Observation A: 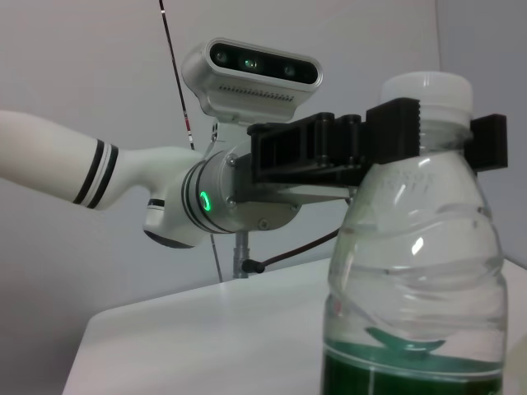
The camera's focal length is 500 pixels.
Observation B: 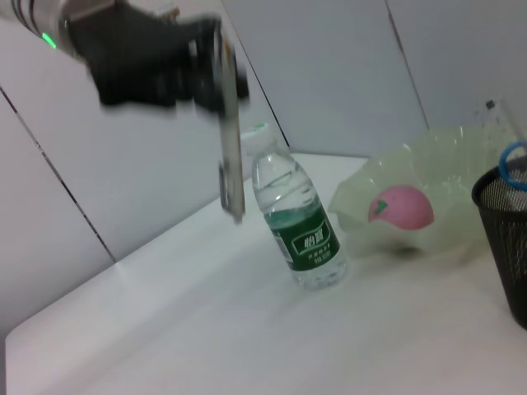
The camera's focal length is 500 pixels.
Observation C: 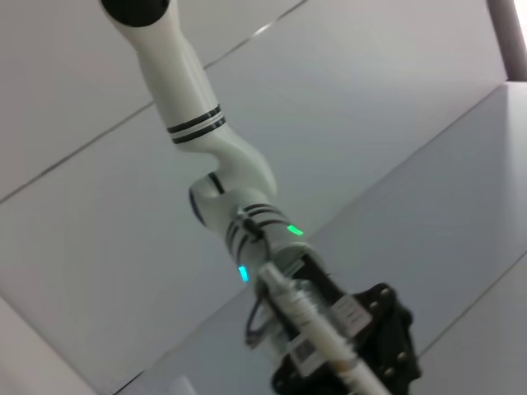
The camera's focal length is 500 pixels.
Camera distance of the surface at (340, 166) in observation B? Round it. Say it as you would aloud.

eighty-three centimetres

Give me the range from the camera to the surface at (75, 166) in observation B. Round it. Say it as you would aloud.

eighty-four centimetres

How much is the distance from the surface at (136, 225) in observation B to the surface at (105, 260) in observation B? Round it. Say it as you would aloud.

eight centimetres

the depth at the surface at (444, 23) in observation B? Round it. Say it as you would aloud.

fifty-five centimetres

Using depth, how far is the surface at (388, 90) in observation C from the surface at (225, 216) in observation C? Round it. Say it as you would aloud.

sixty-six centimetres

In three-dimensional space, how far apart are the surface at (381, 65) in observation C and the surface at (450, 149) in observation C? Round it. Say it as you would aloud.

twenty-three centimetres

